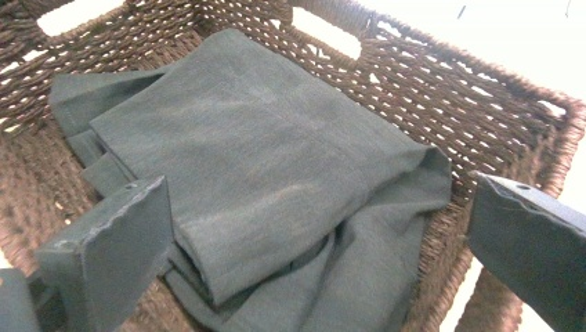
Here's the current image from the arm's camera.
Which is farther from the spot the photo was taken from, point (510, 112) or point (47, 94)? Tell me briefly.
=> Point (47, 94) sits farther back.
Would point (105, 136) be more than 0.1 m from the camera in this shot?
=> Yes.
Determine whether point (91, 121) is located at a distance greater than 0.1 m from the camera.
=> Yes.
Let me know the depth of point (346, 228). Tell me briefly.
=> 0.211 m or so.
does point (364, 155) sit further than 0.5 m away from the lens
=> No.
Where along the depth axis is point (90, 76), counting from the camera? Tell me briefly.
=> That's 0.272 m.
